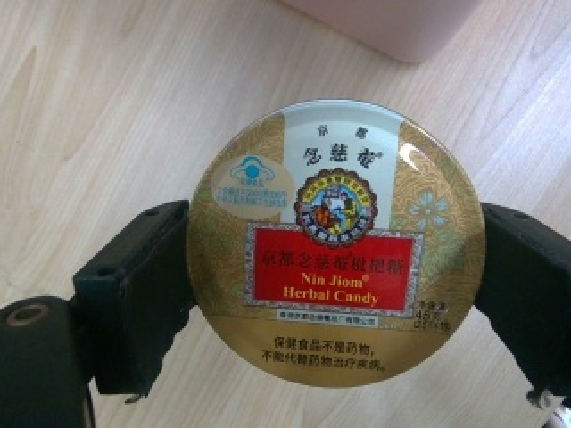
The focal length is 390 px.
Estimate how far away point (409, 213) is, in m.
0.083
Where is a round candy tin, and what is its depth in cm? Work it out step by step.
Pixel: (338, 248)
Endpoints: (188, 243), (484, 243)
Size in pixels = 484 - 188 = 296 px
True size ≈ 6.6 cm
Distance = focal length · true size / size in pixels = 390 · 6.6 / 296 = 8.7 cm
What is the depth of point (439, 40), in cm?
20.6
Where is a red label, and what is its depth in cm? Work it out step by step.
Pixel: (311, 273)
Endpoints: (255, 263), (408, 274)
Size in pixels = √((408 - 255)² + (274 - 263)²) = 153 px
True size ≈ 3.4 cm
Distance = focal length · true size / size in pixels = 390 · 3.4 / 153 = 8.7 cm
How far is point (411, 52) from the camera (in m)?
0.212
